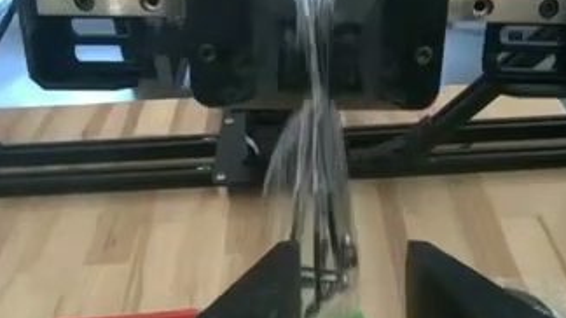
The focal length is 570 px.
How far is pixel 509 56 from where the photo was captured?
0.182m

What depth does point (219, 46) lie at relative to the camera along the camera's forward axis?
0.529 feet

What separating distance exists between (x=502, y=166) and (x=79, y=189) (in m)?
0.456

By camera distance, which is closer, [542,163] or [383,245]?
[383,245]

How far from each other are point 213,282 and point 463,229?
0.239 metres

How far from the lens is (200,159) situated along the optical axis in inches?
25.10

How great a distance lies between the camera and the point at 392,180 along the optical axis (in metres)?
0.598

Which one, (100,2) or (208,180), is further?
(208,180)

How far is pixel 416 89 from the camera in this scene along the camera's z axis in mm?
162

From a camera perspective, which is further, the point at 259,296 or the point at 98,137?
the point at 98,137

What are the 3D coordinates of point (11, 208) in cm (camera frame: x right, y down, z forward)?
(-28.8, 5.3, 61.1)

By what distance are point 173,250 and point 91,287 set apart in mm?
79

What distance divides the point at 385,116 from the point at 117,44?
512 millimetres

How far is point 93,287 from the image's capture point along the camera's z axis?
511 millimetres

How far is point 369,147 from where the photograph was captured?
609 mm

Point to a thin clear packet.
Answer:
[310,147]

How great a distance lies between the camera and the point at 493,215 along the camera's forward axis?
1.782 feet

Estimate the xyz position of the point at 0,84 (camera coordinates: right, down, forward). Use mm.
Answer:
(-1318, -346, 2705)
